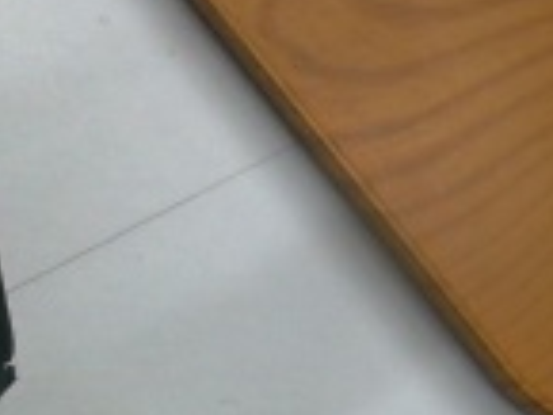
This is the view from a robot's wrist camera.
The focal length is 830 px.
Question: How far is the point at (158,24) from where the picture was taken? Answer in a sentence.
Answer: The camera is 23 centimeters from the point at (158,24).

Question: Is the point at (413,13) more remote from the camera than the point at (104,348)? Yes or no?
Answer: yes

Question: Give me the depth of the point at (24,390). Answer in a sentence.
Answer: It's about 17 centimeters away.

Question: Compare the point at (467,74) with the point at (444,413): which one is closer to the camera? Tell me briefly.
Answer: The point at (444,413), it seems.

